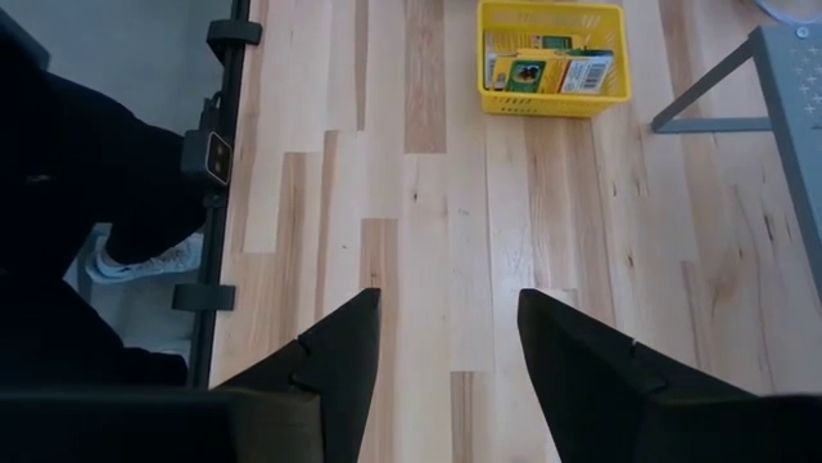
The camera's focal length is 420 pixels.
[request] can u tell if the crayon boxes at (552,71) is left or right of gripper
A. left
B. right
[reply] B
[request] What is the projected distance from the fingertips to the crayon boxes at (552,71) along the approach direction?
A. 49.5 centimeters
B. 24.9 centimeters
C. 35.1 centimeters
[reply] C
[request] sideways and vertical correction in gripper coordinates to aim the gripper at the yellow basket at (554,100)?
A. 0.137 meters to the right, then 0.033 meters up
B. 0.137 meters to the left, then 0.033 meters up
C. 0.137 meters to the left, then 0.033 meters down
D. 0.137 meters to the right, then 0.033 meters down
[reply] A
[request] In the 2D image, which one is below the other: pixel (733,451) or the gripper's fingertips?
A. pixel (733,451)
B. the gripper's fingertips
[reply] A
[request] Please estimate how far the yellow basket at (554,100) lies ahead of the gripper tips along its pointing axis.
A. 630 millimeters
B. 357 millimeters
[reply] B
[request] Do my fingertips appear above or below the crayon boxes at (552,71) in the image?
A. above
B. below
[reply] B
